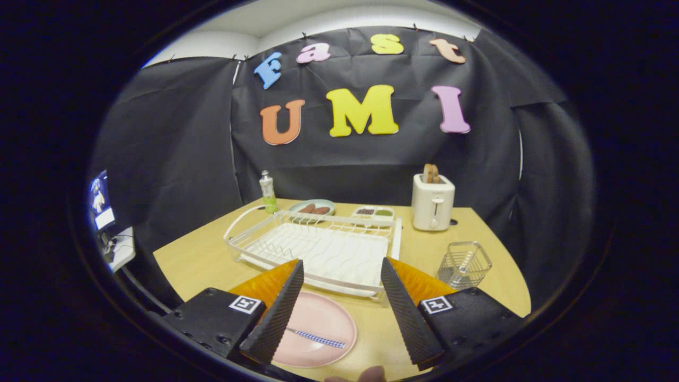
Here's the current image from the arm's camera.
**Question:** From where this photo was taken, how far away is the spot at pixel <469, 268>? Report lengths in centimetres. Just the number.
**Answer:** 28.8

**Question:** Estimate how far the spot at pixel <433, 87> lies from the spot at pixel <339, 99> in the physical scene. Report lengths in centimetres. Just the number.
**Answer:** 50.7

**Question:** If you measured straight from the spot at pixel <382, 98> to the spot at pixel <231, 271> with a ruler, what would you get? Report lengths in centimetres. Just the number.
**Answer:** 98.4

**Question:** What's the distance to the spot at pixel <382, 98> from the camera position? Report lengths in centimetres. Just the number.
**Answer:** 70.4

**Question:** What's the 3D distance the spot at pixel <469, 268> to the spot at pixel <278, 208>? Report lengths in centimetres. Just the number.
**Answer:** 78.0

